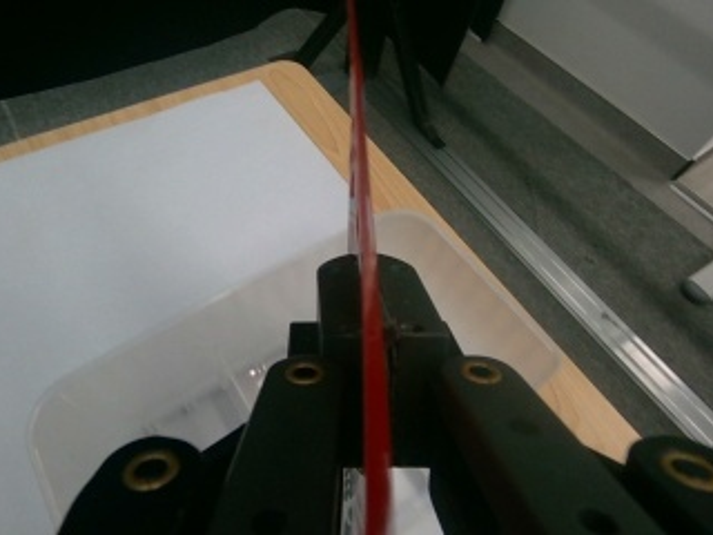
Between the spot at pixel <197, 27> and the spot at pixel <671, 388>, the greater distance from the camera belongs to the spot at pixel <197, 27>.
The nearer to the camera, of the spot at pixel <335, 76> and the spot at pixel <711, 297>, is the spot at pixel <711, 297>.
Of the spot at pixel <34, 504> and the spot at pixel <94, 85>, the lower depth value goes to the spot at pixel <34, 504>.
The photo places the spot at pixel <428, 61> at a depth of 137cm.
